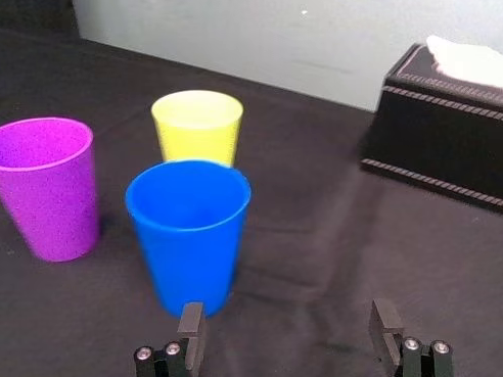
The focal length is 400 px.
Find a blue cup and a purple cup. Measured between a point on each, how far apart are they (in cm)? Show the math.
Blue cup: pixel (187, 205), depth ≈ 25.3 cm
Purple cup: pixel (48, 205), depth ≈ 23.7 cm
Offset in the image plane ≈ 8.0 cm
Depth offset = 25.3 - 23.7 = 1.6 cm
Straight-line distance = √(offset in the image plane² + depth offset²) = √(8.0² + 1.6²) = 8.2 cm
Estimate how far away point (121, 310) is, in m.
0.25
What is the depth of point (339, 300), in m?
0.27
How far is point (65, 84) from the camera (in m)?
0.51
